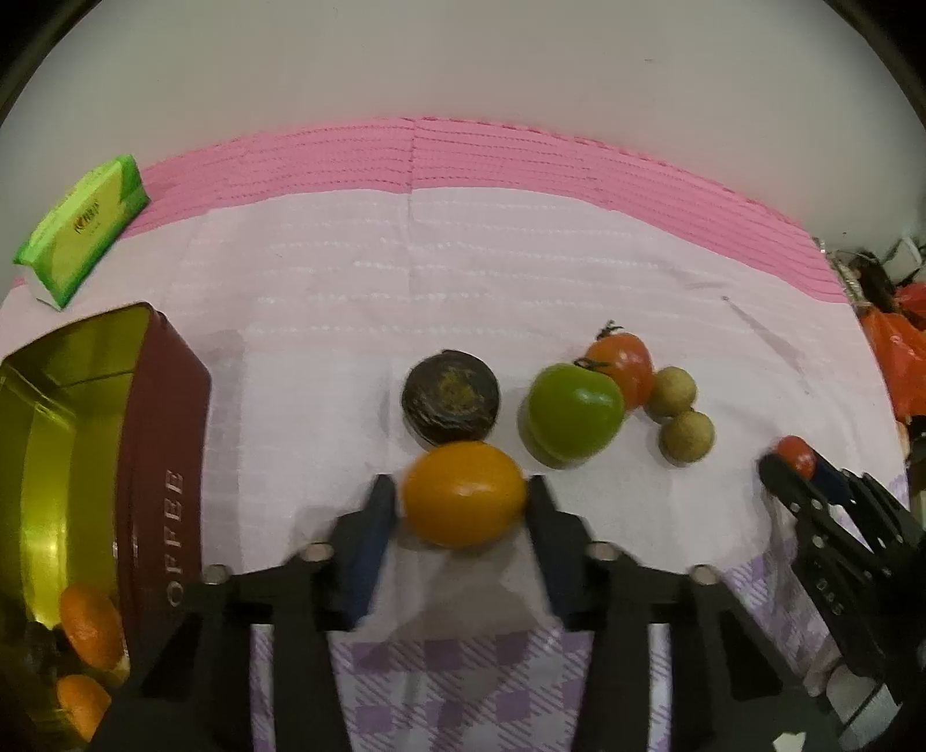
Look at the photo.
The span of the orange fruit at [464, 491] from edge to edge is 0.04 meters.
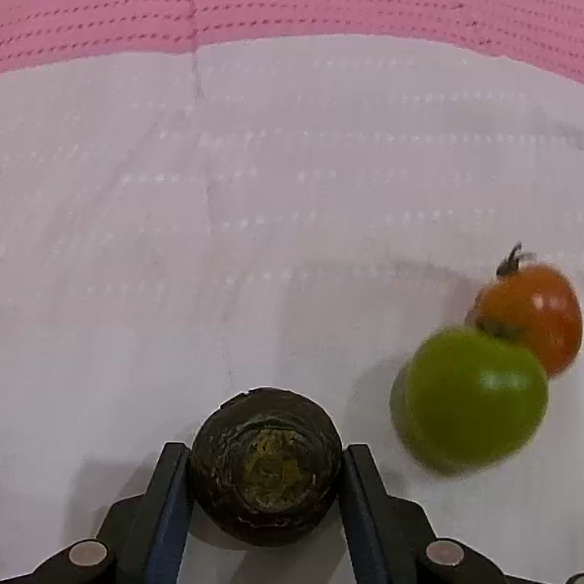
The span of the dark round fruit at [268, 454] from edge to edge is 0.03 meters.
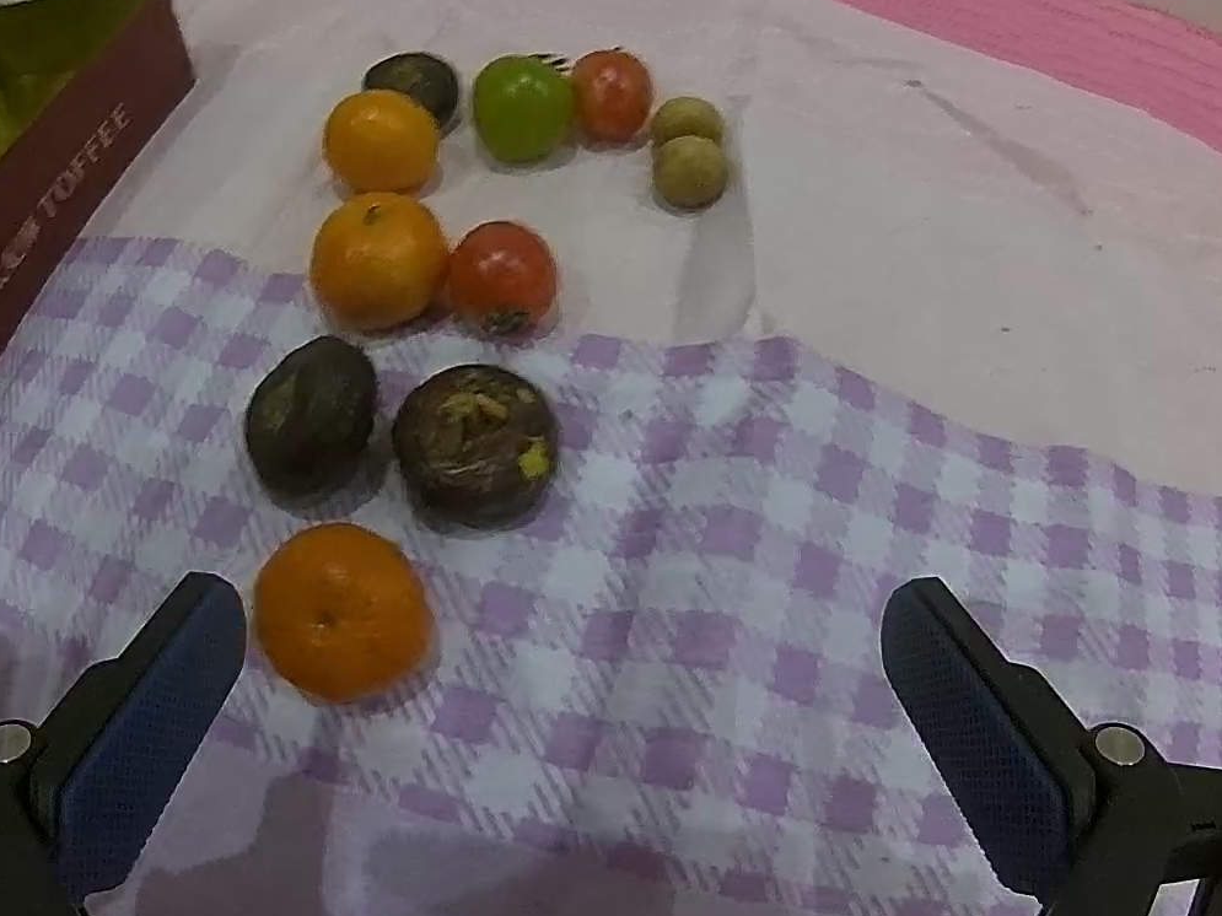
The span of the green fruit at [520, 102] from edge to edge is 0.03 meters.
